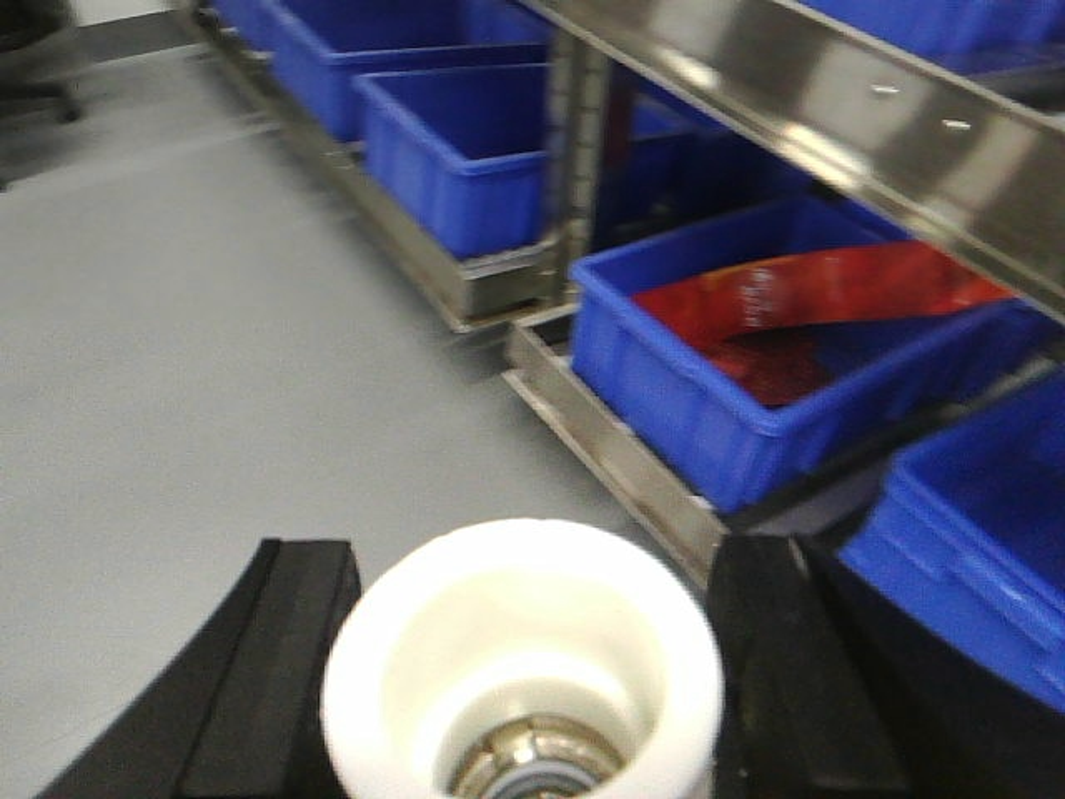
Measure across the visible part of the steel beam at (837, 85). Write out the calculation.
True span: about 11.3 cm
Edge pixels: (792, 163), (866, 35)
Span in the image = sqrt((866 - 792)^2 + (163 - 35)^2) = 148 px
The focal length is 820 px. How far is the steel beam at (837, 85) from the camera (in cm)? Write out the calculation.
Distance from the camera = focal length * true span / span in the image = 820 * 11.3 / 148 = 62.6 cm
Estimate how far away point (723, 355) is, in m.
1.26
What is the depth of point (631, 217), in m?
1.42
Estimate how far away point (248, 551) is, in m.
1.26
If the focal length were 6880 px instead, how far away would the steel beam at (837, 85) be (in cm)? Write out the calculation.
Distance from the camera = focal length * true span / span in the image = 6880 * 11.3 / 148 = 525.3 cm
